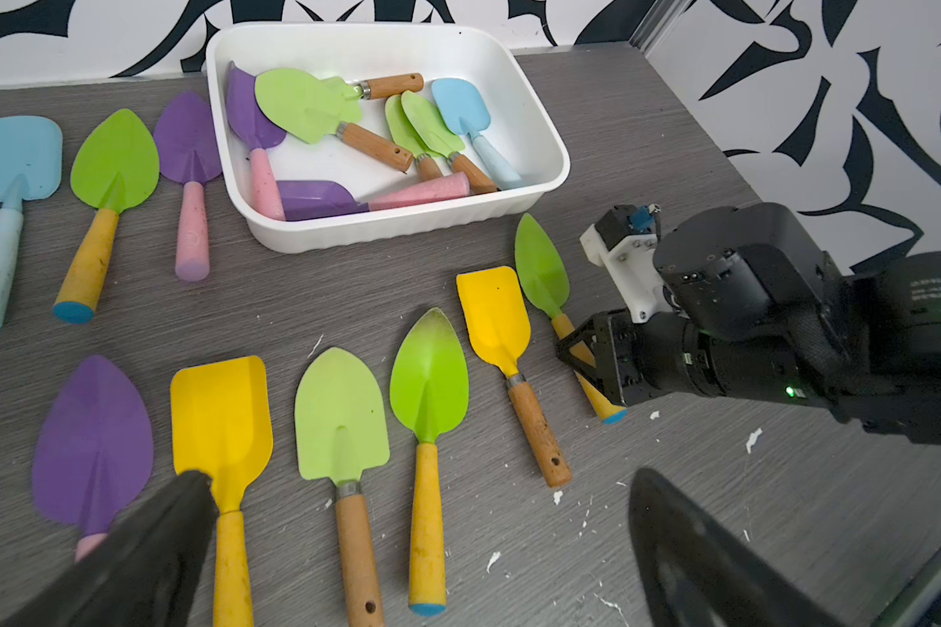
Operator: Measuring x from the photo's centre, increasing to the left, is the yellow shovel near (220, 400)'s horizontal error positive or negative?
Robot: Positive.
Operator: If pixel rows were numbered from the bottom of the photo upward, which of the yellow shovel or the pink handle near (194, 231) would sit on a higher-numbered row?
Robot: The pink handle.
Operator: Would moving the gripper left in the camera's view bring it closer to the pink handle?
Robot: Yes.
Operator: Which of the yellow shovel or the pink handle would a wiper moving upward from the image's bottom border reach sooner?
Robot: The yellow shovel.
